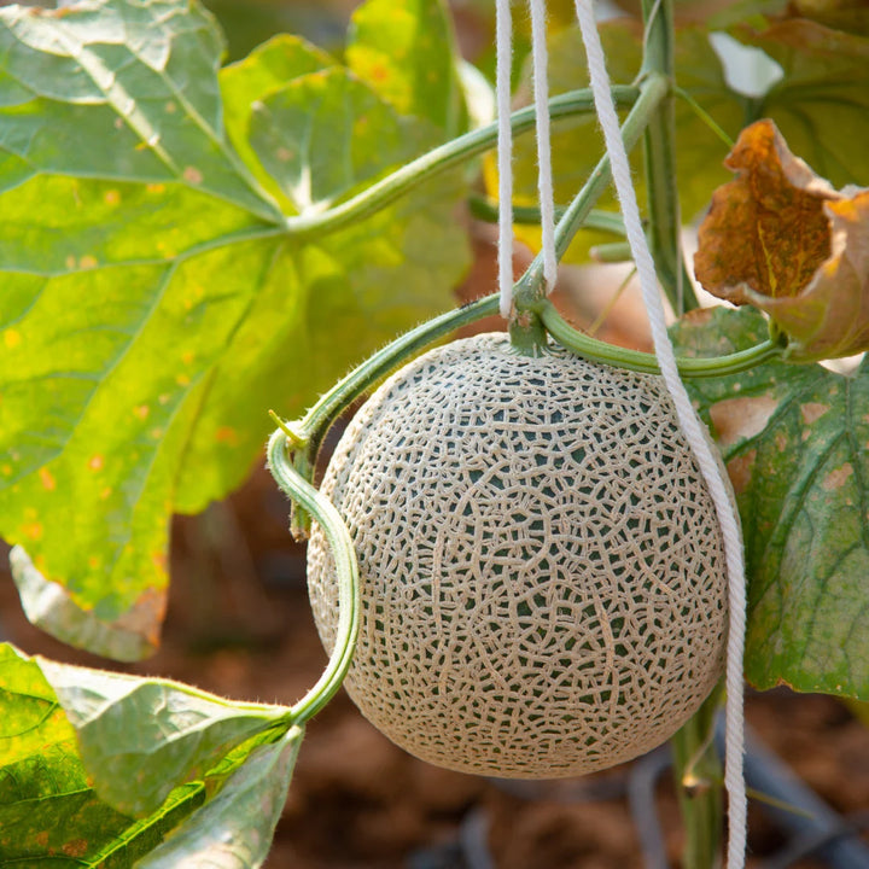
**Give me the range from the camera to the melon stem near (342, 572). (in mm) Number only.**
517

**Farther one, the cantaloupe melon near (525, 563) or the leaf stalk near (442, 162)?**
leaf stalk

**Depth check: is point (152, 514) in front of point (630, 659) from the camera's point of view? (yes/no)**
no

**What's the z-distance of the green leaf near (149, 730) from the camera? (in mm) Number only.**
499

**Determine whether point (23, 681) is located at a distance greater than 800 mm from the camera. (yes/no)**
no

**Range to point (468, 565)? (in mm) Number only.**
521

